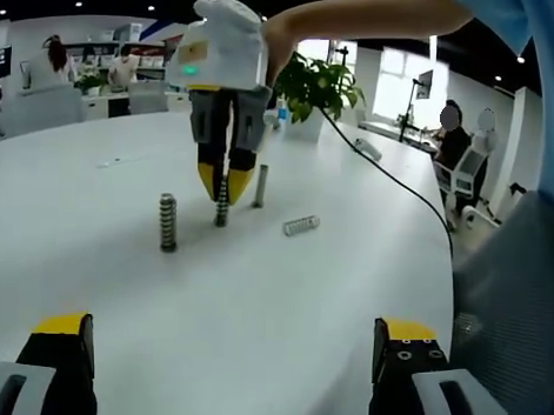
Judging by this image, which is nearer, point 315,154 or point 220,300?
point 220,300

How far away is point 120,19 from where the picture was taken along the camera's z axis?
355.0 centimetres

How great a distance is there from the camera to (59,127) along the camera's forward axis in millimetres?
620

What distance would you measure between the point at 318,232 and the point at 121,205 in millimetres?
258

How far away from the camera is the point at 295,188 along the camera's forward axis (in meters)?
0.429

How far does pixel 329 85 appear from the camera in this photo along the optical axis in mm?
751

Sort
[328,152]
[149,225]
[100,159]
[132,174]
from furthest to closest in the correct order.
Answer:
1. [328,152]
2. [100,159]
3. [132,174]
4. [149,225]

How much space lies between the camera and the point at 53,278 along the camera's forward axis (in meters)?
0.145

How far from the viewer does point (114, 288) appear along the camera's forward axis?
0.539 feet

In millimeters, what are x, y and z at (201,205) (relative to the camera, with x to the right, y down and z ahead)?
(-100, -3, 319)

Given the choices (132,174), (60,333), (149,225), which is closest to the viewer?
(60,333)

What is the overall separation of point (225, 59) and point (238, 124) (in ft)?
0.260

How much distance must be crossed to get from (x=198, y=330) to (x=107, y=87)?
154.66 inches

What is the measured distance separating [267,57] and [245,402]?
26.8cm

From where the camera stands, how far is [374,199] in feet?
1.523

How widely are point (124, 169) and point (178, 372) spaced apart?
0.372 m

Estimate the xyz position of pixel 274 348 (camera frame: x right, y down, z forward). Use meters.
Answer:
(0.001, 0.100, 0.156)

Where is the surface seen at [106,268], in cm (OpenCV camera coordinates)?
(-15.1, 5.6, 17.9)

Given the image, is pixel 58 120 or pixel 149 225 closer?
pixel 149 225

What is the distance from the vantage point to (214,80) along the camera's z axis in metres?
0.157

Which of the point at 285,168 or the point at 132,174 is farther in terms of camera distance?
the point at 285,168

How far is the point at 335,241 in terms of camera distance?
0.301 metres

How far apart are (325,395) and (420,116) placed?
17.872 ft
